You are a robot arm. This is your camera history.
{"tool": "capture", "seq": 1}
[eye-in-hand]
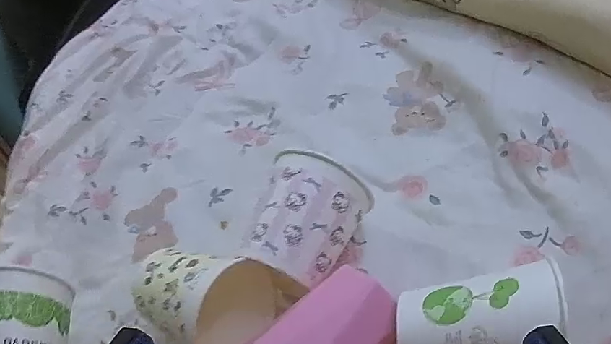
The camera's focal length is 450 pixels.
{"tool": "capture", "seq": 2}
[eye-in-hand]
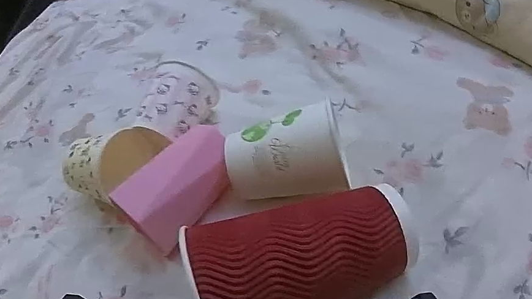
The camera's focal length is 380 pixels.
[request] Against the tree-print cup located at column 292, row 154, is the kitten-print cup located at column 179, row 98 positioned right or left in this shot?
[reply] Left
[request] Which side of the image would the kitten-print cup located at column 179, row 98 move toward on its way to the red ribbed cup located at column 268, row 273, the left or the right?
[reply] Right
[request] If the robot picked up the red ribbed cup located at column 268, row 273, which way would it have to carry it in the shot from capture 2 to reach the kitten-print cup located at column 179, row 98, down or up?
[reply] Up
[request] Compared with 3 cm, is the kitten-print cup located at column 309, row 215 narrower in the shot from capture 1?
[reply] No
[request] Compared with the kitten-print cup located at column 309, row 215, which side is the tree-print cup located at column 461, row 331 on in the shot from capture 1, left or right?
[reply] Right
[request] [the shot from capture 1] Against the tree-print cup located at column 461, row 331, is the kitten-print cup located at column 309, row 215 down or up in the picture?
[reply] Up
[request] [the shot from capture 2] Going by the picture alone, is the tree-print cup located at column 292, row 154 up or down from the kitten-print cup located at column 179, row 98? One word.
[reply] Down
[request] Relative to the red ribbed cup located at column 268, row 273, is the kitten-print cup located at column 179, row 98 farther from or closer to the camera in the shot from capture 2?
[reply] Farther
